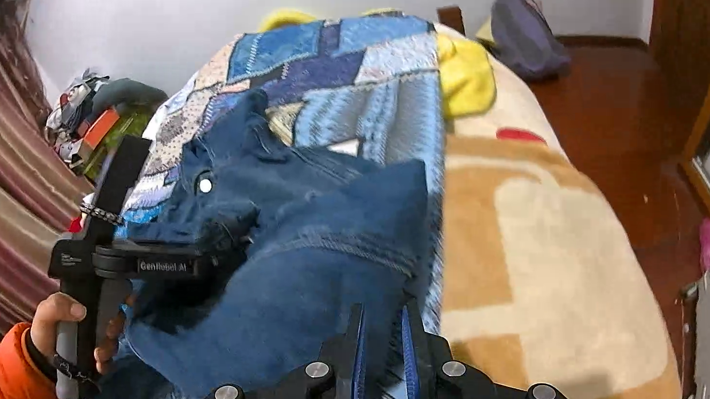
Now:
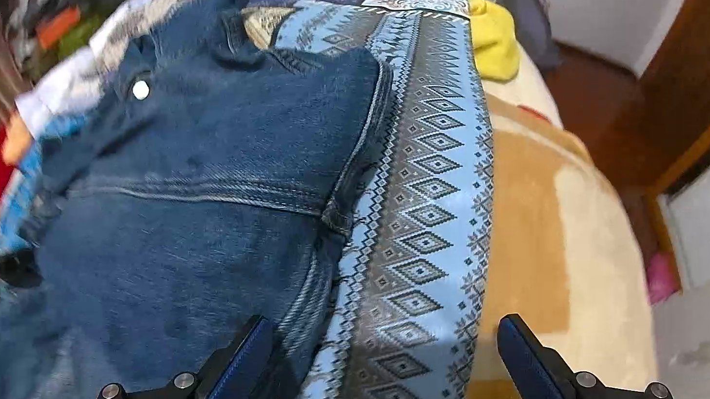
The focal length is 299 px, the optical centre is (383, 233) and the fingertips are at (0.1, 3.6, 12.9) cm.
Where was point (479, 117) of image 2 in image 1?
[435, 163]
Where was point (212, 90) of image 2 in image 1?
[260, 181]
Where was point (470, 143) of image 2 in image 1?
[429, 185]
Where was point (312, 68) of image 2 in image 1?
[324, 161]
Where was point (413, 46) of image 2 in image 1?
[391, 115]
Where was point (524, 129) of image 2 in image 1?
[475, 159]
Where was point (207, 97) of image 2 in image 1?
[258, 186]
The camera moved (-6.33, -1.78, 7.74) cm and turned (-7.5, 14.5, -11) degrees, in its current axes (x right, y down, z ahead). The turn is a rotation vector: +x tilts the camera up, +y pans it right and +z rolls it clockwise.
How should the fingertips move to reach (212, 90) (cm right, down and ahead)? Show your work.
Same point in image 1: (260, 181)
Lens distortion: too large to triangulate
Estimated depth ≈ 17.2 cm
Right of the camera ≈ -12.4 cm
Down from the camera ≈ -10.4 cm
From the fingertips = (right, down, depth) - fingertips = (-12.4, -10.4, 17.2) - (0.1, 3.6, 12.9) = (-12.5, -14.0, 4.3) cm
Between the fingers? no
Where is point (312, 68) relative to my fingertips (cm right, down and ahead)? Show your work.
Same point in image 1: (324, 161)
Lens distortion: too large to triangulate
Estimated depth ≈ 17.9 cm
Right of the camera ≈ -4.9 cm
Down from the camera ≈ -11.4 cm
From the fingertips = (right, down, depth) - fingertips = (-4.9, -11.4, 17.9) - (0.1, 3.6, 12.9) = (-5.0, -15.0, 5.0) cm
Between the fingers? no
